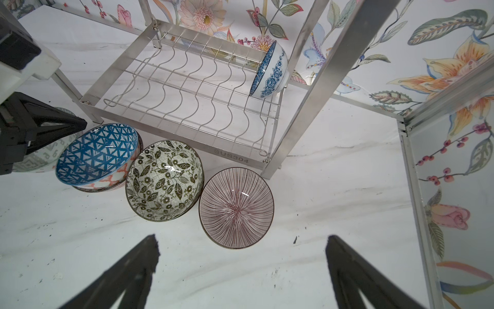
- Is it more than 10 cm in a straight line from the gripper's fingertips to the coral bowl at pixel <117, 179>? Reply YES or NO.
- YES
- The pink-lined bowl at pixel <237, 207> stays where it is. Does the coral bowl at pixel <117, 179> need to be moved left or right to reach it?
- Right
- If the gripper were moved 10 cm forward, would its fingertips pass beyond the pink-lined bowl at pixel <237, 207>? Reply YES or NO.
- NO
